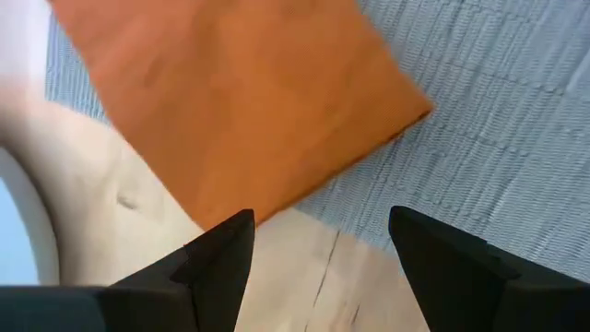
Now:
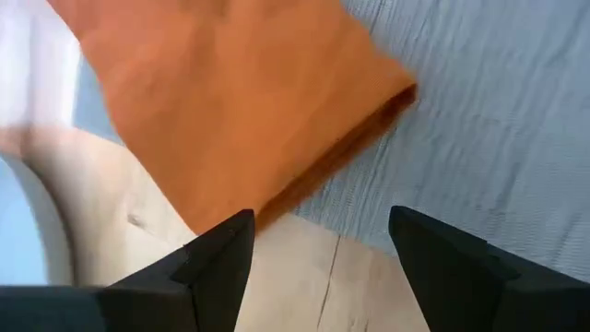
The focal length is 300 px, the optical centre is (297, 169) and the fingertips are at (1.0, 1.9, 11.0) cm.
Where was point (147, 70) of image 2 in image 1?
[142, 59]
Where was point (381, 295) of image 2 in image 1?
[374, 284]
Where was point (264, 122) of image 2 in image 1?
[275, 124]
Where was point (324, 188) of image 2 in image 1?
[327, 187]
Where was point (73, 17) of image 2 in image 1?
out of view
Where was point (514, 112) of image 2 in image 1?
[512, 134]
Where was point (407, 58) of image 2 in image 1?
[419, 72]
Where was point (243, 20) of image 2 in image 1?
[256, 14]
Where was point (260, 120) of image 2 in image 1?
[271, 122]
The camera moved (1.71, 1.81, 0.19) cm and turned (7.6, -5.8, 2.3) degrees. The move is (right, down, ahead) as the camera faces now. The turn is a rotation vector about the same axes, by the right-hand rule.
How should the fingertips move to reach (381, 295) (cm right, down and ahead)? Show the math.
Same point in image 1: (374, 284)
Lens distortion: small
With the camera's turn undone = (374, 284) rotated by (-7.6, 5.8, -2.3) degrees = (419, 333)
Parallax in x = 419 − 381 = 38 px
Pixels from centre = 419 − 297 = 122 px
Depth = (focal length × move right − pixels from centre × move ahead) / parallax = (300 × 1.71 − 122 × 0.19) / 38 = (513 − 23.18) / 38 = 489.82 / 38 = 12.9 cm
Right of the camera = (x − centre x) × depth / focal length = (381 − 297) × 12.9 / 300 = 3.6 cm
Down from the camera = (y − centre y) × depth / focal length = (295 − 169) × 12.9 / 300 = 5.4 cm
From the fingertips = (right, down, depth) − fingertips = (3.6, 5.4, 12.9) − (1.0, 1.9, 11.0) = (2.6, 3.5, 1.9) cm
Would closing now pinch that exact spot? no
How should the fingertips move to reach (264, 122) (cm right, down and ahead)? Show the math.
Same point in image 1: (275, 124)
Lens distortion: small
With the camera's turn undone = (275, 124) rotated by (-7.6, 5.8, -2.3) degrees = (305, 165)
Parallax in y = 165 − 122 = 43 px
Pixels from centre = 165 − 169 = -4 px
Depth = (focal length × move down − pixels from centre × move ahead) / parallax = (300 × 1.81 − (-4) × 0.19) / 43 = (543 − (-0.76)) / 43 = 543.76 / 43 = 12.6 cm
Right of the camera = (x − centre x) × depth / focal length = (264 − 297) × 12.6 / 300 = -1.4 cm
Down from the camera = (y − centre y) × depth / focal length = (122 − 169) × 12.6 / 300 = -2.0 cm
From the fingertips = (right, down, depth) − fingertips = (-1.4, -2.0, 12.6) − (1.0, 1.9, 11.0) = (-2.4, -3.9, 1.6) cm
Would closing now pinch that exact spot? no
